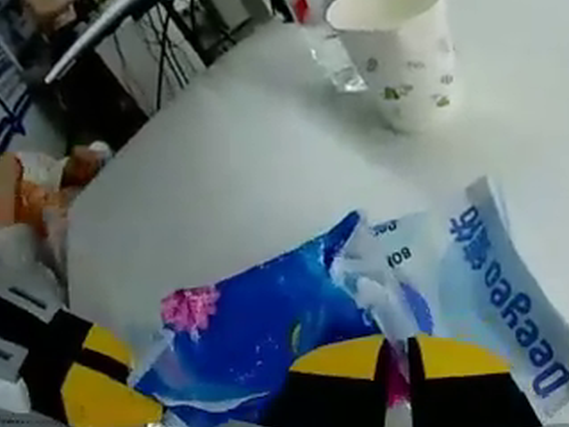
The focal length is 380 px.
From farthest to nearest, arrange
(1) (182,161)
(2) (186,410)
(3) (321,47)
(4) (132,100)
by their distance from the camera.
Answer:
1. (4) (132,100)
2. (1) (182,161)
3. (3) (321,47)
4. (2) (186,410)

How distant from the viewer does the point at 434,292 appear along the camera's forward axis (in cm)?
14.8

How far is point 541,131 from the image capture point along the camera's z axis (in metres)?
0.17

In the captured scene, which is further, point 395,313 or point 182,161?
point 182,161

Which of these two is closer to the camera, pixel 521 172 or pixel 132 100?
pixel 521 172

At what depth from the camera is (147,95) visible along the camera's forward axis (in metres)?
1.59

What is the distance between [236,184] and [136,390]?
16.3 centimetres

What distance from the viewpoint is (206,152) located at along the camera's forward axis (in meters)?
0.33

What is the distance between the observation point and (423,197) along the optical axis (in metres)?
0.19

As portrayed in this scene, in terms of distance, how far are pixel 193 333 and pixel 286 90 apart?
22.0cm

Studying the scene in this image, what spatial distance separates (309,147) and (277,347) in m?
0.15

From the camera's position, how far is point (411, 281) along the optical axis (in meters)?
0.16

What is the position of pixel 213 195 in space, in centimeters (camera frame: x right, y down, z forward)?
(-5.4, -1.2, 28.3)

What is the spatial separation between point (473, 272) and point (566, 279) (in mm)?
42

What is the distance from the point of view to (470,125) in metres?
0.19

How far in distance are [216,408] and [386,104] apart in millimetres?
179

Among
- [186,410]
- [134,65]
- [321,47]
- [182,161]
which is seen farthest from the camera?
[134,65]

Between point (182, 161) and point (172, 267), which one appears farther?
point (182, 161)

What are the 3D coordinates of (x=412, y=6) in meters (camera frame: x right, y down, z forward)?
(0.067, -0.114, 0.176)

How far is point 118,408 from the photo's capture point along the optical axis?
0.14 m

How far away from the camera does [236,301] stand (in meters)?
0.18

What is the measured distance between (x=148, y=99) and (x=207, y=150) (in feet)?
4.83

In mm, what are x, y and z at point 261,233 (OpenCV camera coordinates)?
(-15, 12, 234)
